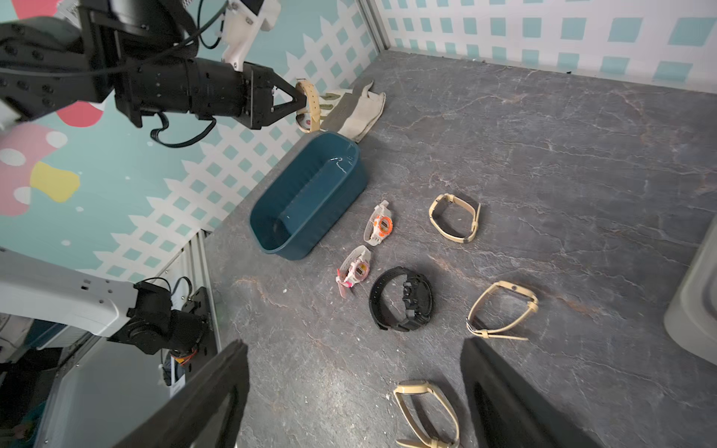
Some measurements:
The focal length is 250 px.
Lateral shift needed to align the end effector with the beige watch at [526, 293]? Answer in cm. Just the number. Use signs: + is right.
Answer:
+17.1
how far do the fingers have to go forward to get to the beige watch at [526, 293]
Answer in cm. Just the number.
Answer:
13.1
